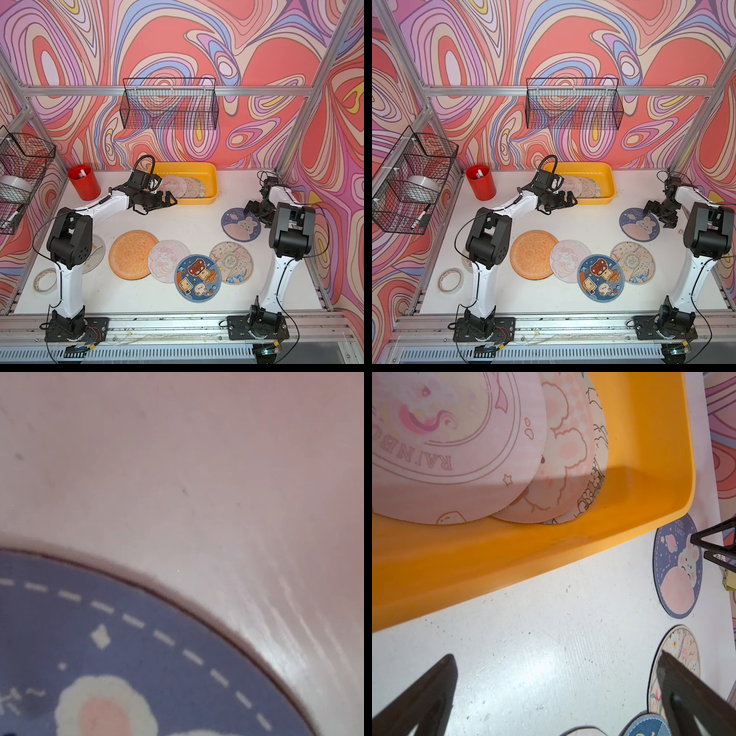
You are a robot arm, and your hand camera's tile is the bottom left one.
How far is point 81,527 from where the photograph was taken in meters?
0.091

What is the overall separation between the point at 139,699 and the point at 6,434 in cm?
6.9

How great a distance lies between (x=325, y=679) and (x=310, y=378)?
65 millimetres

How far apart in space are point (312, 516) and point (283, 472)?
1.1cm

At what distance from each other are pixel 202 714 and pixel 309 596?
0.141 feet

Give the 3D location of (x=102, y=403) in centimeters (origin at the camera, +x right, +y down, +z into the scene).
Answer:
(-1.6, -2.8, 7.8)

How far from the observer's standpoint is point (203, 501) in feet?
0.268

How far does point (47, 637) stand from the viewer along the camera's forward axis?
4.10 inches

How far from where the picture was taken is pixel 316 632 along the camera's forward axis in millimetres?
88

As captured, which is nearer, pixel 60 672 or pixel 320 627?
pixel 320 627

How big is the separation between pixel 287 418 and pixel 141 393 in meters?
0.029

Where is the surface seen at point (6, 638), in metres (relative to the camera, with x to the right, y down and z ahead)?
(-0.045, 0.021, 0.107)

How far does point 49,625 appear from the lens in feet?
0.336

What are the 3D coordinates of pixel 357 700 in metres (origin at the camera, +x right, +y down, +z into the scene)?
(0.044, 0.034, 0.093)

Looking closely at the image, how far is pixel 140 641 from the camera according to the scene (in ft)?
0.323

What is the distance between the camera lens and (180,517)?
0.277 ft

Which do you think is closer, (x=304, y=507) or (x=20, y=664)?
(x=304, y=507)

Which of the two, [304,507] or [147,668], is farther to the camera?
[147,668]

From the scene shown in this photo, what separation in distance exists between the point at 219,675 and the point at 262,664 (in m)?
0.011

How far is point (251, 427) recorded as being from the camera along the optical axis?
74mm

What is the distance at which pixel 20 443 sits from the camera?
0.086 m
